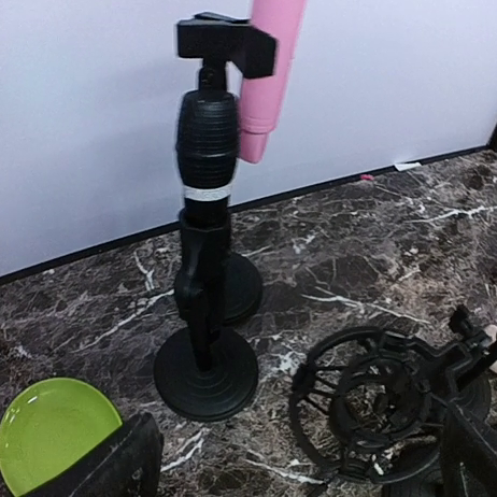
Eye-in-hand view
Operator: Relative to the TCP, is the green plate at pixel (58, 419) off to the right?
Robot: no
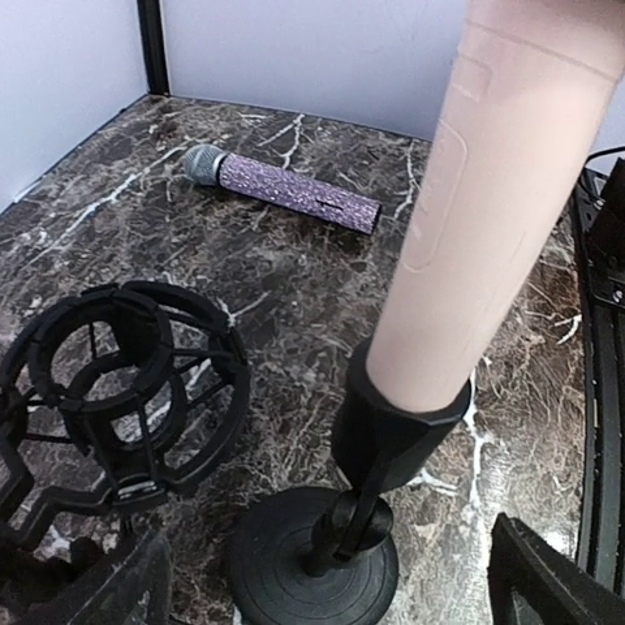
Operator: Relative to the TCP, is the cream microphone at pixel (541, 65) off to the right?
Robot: yes
